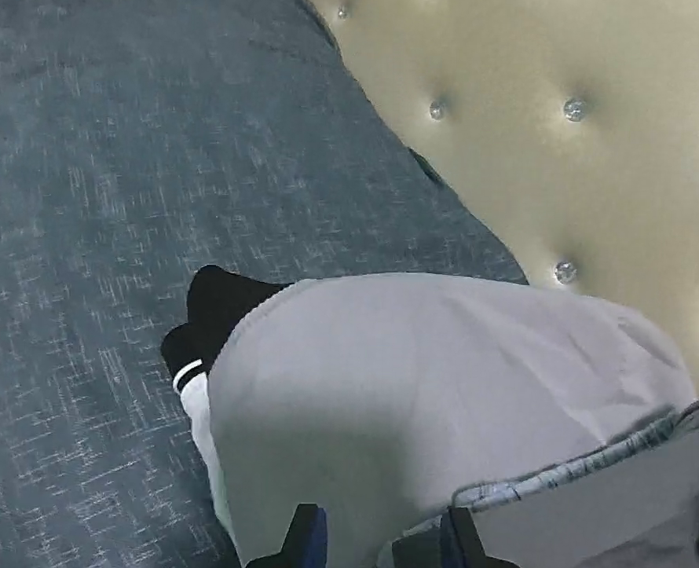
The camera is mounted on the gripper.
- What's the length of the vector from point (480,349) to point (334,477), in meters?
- About 0.078 m.
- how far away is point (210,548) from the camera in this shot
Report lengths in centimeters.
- About 19.7 cm.
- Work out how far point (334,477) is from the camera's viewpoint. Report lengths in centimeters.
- About 15.6 cm.
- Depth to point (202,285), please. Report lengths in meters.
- About 0.211 m.
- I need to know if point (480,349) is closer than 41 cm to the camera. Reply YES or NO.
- YES.
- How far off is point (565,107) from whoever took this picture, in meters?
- About 0.343 m.
